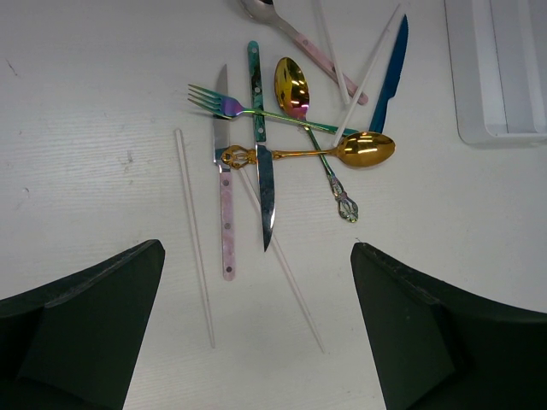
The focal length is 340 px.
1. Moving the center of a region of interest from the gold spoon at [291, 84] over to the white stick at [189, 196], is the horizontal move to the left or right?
left
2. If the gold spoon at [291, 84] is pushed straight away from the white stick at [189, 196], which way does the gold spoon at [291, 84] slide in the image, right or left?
right
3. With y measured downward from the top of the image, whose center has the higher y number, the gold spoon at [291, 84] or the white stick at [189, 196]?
the white stick
